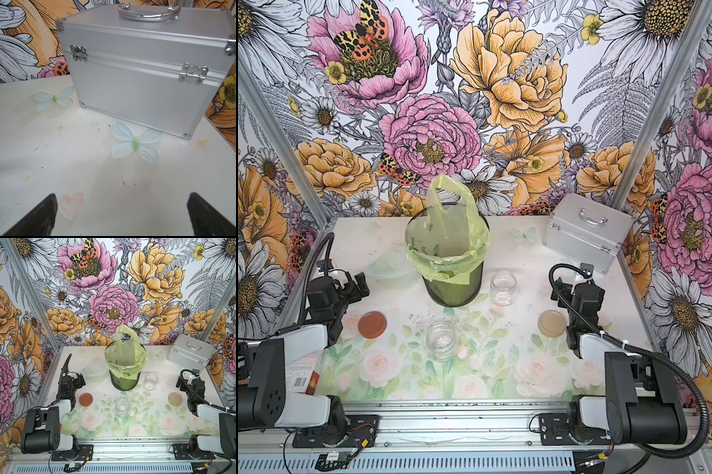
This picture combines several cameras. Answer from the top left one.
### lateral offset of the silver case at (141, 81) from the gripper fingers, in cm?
right: 2.9 cm

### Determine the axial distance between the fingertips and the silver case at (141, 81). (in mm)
160 mm

